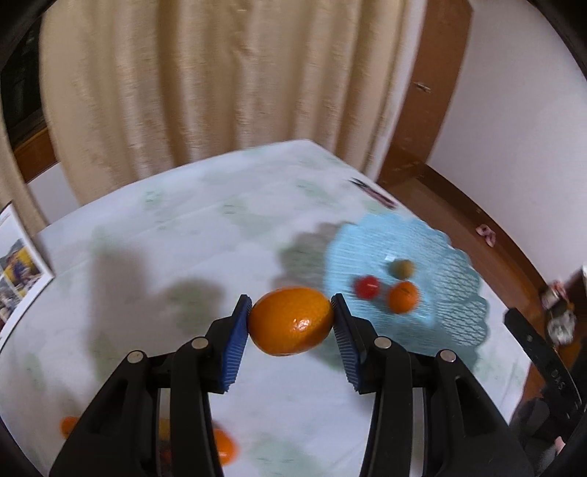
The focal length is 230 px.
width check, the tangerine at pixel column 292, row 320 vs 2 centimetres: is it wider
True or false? True
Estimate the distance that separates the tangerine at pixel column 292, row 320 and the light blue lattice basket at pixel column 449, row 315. About 24.5 centimetres
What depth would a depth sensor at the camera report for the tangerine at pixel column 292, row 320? About 9.6 centimetres
